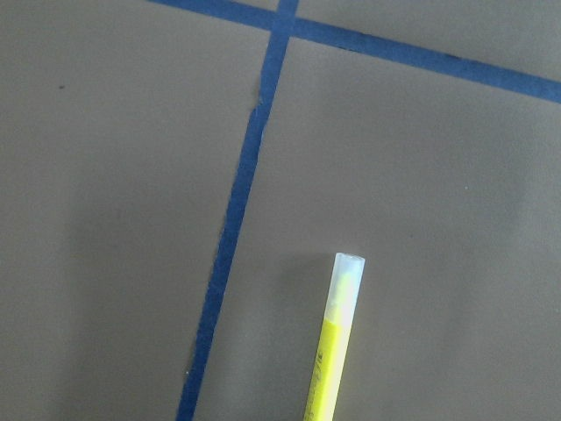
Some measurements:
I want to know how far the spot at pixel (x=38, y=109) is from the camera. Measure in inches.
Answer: about 8.8 in
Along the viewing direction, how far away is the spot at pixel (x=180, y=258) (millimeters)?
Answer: about 228 mm
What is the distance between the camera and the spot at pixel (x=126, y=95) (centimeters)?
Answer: about 22.0 cm
